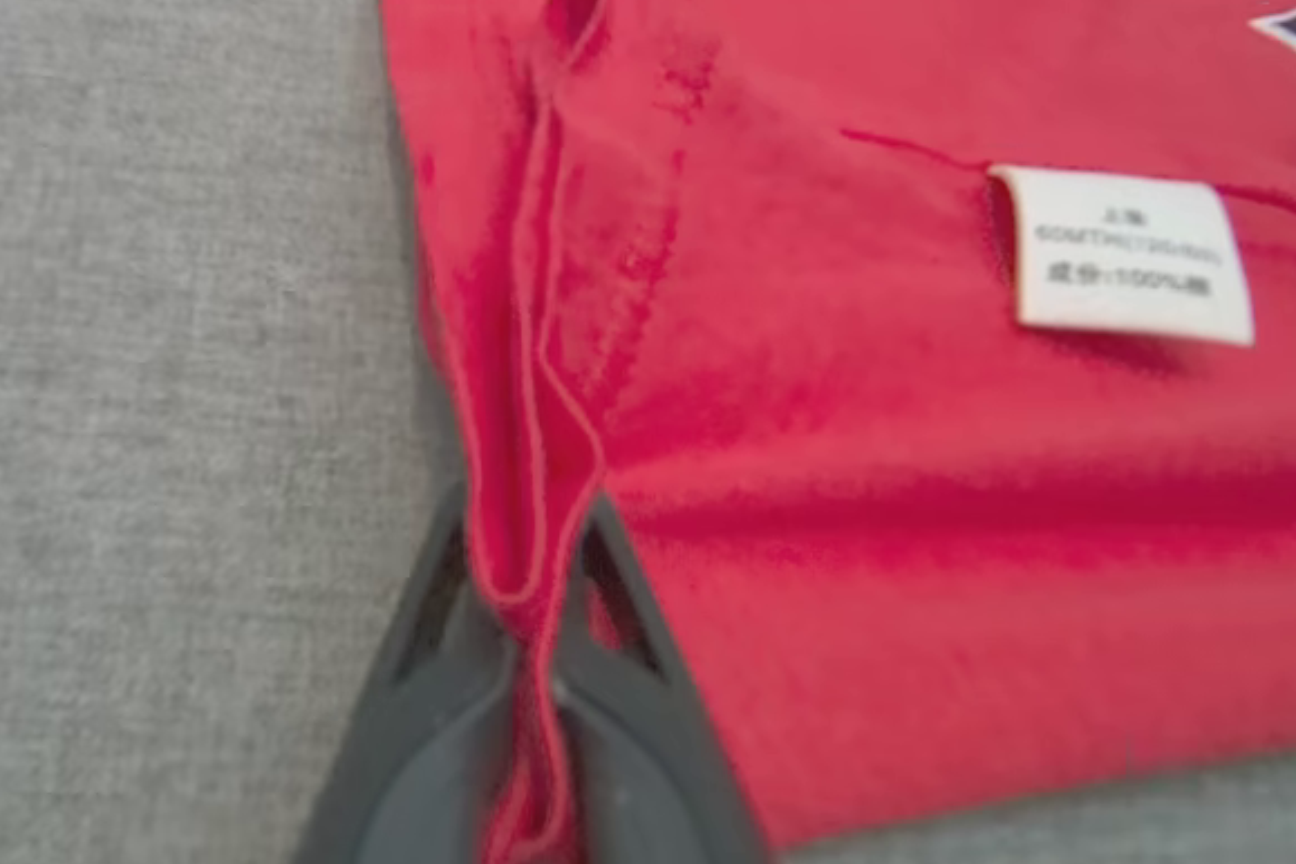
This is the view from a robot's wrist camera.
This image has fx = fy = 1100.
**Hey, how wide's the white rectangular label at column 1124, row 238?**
About 2.8 centimetres.

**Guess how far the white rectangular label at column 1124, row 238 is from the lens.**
I'd say 13.6 centimetres.

